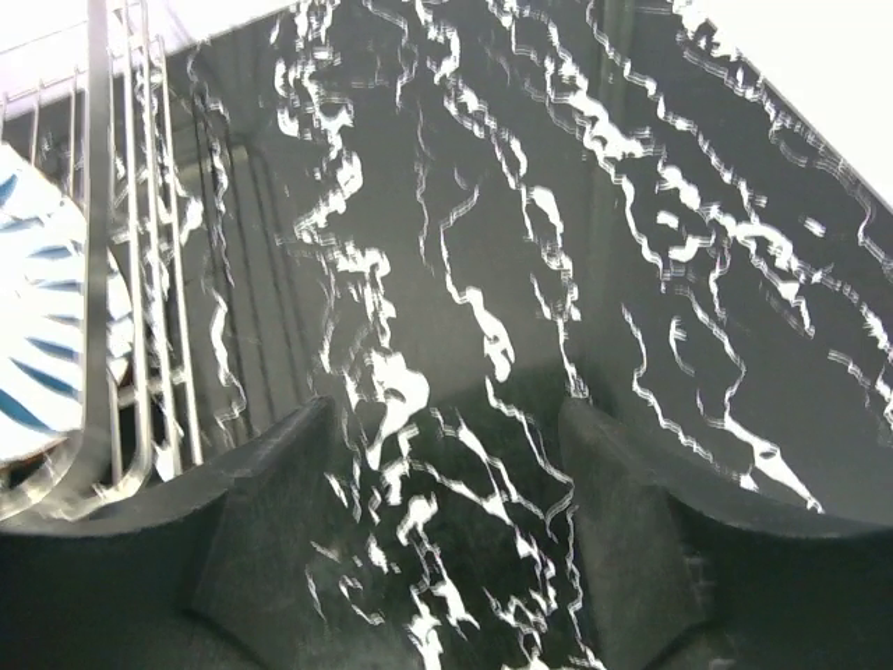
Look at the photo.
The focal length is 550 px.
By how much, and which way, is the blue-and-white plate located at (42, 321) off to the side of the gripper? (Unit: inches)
It comes to 8 in to the left.
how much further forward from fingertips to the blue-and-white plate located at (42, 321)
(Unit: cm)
10 cm more.
